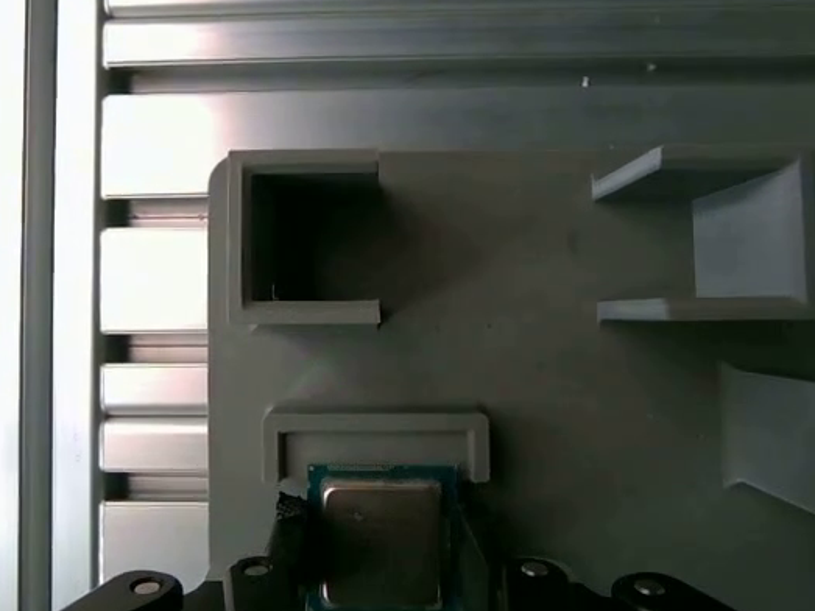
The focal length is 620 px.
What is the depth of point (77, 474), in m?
0.179
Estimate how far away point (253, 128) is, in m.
0.181
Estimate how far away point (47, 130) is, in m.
0.185
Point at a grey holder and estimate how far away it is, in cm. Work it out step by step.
Location: (750, 201)
Endpoints: (703, 149), (706, 320)
Size in pixels = √((706 - 703)² + (320 - 149)²) = 171 px
True size ≈ 3.7 cm
Depth = focal length × true size / size in pixels = 620 × 3.7 / 171 = 13.4 cm
